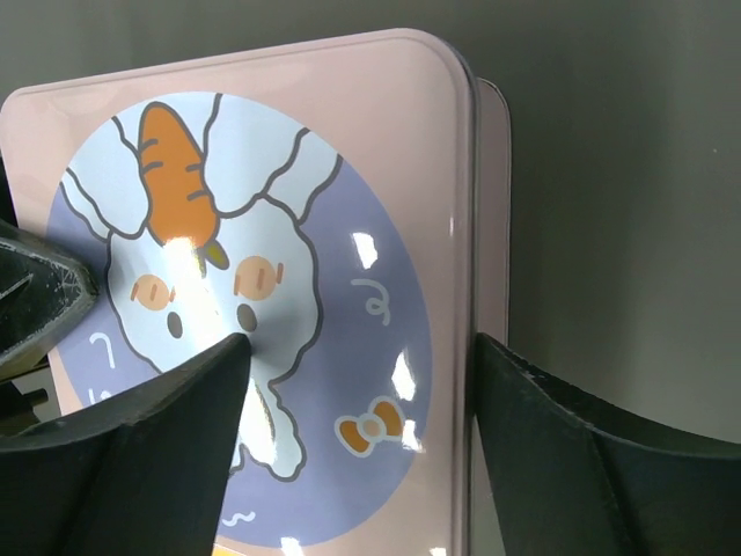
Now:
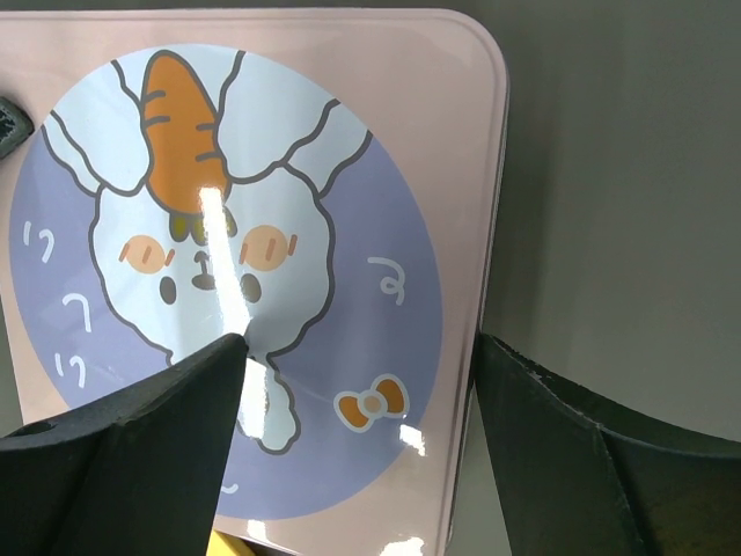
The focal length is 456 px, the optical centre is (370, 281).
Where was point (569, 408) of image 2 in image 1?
on the gripper
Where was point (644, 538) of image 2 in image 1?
on the gripper
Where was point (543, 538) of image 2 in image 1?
on the gripper
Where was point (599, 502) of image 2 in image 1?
on the gripper
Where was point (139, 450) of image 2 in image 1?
on the gripper
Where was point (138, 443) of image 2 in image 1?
on the gripper
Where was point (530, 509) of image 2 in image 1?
on the gripper
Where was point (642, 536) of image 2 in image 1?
on the gripper
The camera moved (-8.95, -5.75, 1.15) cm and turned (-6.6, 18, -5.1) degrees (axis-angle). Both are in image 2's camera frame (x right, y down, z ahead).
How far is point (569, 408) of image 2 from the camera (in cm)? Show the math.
Same point in image 1: it moves with the camera, so can't triangulate
Depth ≈ 8.7 cm
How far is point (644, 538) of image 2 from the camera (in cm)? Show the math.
Same point in image 1: it moves with the camera, so can't triangulate
Depth ≈ 6.3 cm
